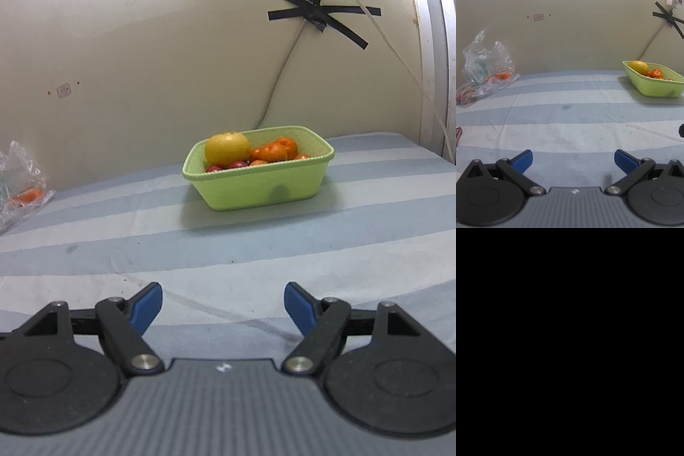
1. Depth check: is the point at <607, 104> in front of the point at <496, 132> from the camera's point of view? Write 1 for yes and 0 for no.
0
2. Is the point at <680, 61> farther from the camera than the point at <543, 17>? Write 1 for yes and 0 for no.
1
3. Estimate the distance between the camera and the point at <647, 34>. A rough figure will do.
0.37 m
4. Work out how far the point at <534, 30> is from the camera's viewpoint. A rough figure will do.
0.38 m
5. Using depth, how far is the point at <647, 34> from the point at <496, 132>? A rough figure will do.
0.58 m
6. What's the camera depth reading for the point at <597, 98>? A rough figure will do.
0.29 m
